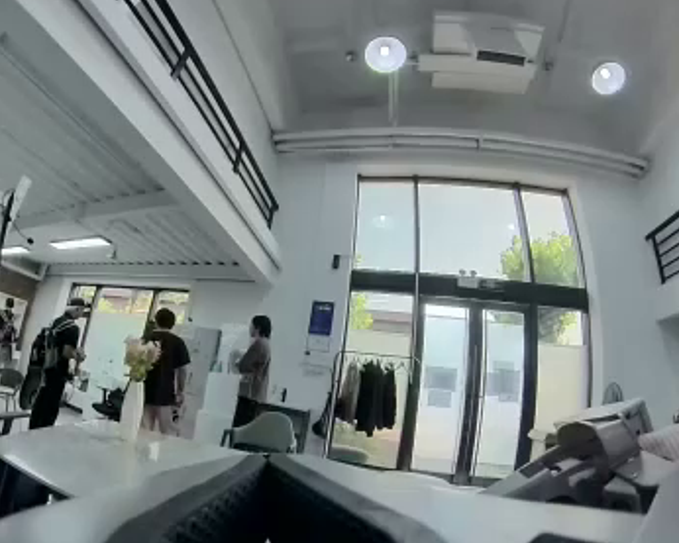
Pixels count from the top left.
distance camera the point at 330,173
4.87 m

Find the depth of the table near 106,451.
0.58 m

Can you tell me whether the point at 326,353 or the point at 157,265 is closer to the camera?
the point at 326,353

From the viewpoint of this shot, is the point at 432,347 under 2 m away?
no

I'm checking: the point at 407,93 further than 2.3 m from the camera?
yes

